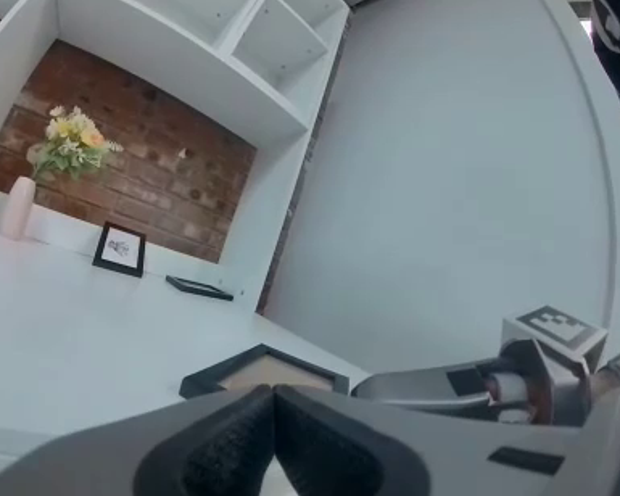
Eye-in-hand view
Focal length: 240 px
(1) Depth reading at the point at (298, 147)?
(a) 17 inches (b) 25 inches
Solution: (b)
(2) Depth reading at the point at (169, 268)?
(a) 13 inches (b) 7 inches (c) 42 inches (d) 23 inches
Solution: (d)
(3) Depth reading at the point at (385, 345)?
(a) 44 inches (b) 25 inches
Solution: (b)
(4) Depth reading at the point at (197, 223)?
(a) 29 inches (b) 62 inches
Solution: (a)
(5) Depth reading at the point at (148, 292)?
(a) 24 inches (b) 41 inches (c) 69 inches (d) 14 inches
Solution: (d)
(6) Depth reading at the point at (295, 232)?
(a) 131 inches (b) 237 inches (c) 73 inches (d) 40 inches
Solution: (d)
